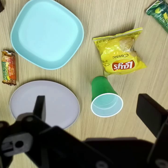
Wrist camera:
- Determine whether the orange-red wrapped bar at pixel (9, 68) is wider than 8.8 centimetres. Reply YES or NO.
- NO
- So which is further, the flat grey plate at pixel (57, 100) or the green wrapped bar at pixel (167, 19)? Reply in plain English.
- The flat grey plate, I'd say.
- Find the depth of the light-blue square dish at pixel (48, 35). Reply in plain English.
- It's about 50.2 centimetres away.
